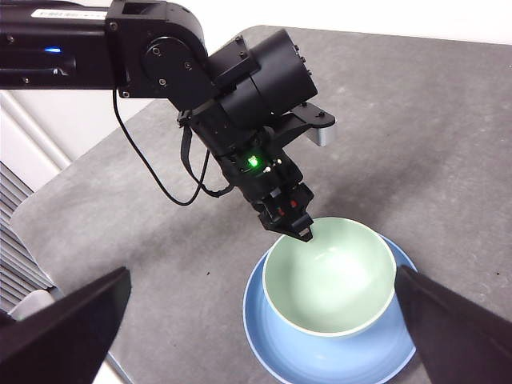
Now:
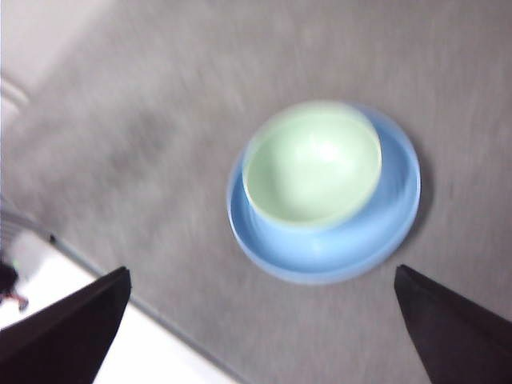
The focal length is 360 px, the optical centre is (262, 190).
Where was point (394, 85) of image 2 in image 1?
[406, 220]
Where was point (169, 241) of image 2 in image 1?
[178, 328]
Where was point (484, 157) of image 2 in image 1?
[485, 300]
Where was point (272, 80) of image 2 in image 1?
hidden
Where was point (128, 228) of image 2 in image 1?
[141, 307]
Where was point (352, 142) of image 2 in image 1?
[366, 264]
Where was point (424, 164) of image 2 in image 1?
hidden
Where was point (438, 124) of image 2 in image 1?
[444, 262]
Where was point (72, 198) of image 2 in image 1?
[94, 268]
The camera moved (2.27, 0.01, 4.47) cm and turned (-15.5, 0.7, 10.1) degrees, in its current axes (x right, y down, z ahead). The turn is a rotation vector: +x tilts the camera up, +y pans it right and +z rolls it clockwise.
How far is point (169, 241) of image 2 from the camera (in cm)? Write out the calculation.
Same point in image 1: (178, 328)
Lens distortion: small
With the camera's turn undone = (178, 328) rotated by (15.5, -0.7, -10.1) degrees = (195, 237)
Parallax in x = 195 - 169 = 26 px
Pixels from centre = 195 - 262 = -67 px
Depth = (focal length * move right - pixels from centre * move ahead) / parallax = (360 * 2.27 - (-67) * 4.47) / 26 = (817.2 - (-299.49)) / 26 = 1116.69 / 26 = 42.9 cm
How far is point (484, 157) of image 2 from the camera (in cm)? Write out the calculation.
Same point in image 1: (485, 300)
Lens distortion: small
With the camera's turn undone = (485, 300) rotated by (15.5, -0.7, -10.1) degrees = (479, 161)
Parallax in x = 479 - 484 = -5 px, too small to triangulate
Depth ≈ 34.2 cm
